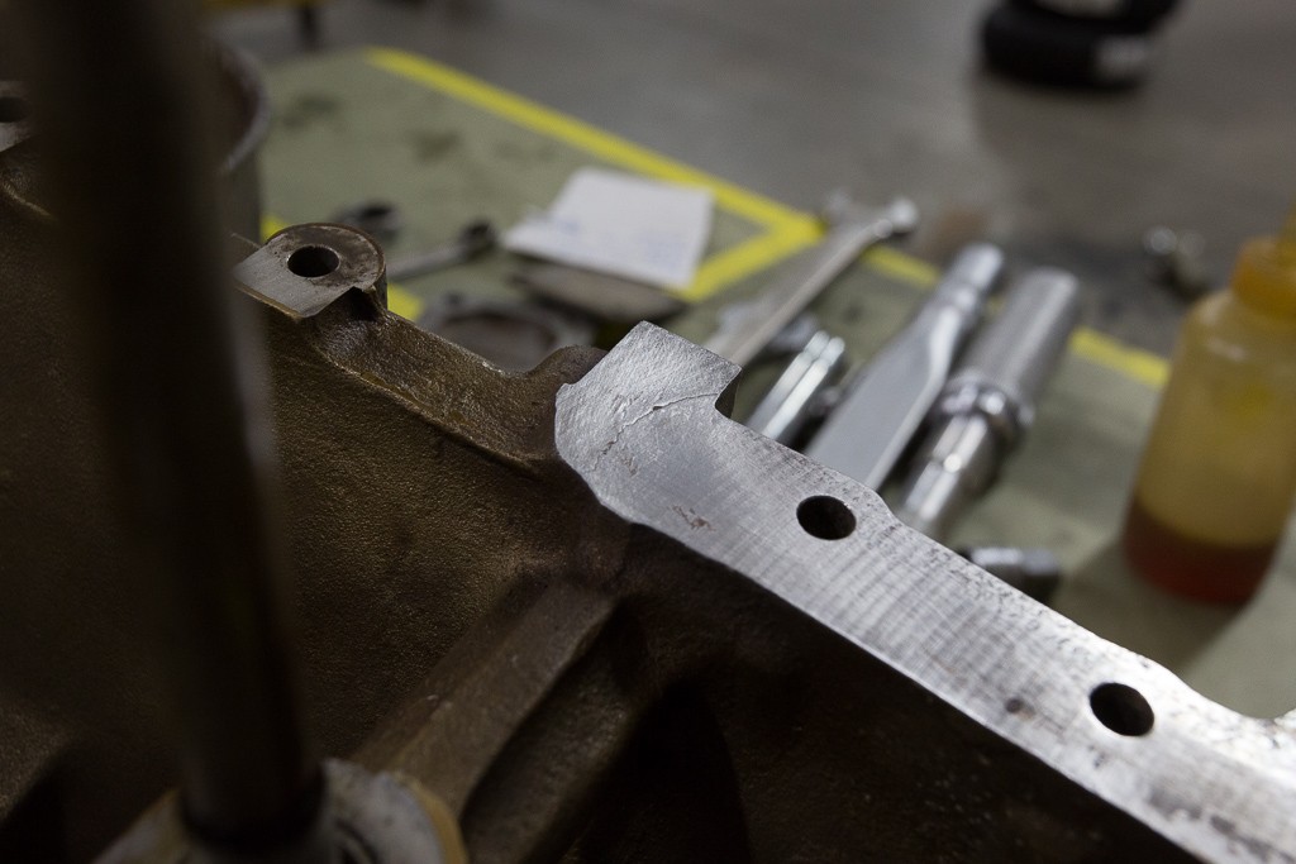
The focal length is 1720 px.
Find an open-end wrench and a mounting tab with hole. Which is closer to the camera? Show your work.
Open-end wrench: pixel (811, 275), depth ≈ 101.5 cm
Mounting tab with hole: pixel (314, 268), depth ≈ 62.4 cm
Depths: 62.4 < 101.5
Answer: mounting tab with hole
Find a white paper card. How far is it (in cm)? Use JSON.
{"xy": [622, 228], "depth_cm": 110.8}
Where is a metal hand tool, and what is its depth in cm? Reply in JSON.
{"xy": [989, 400], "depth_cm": 90.6}
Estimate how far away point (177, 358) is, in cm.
45.6
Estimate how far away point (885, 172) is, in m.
1.408
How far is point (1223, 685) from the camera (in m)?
0.854
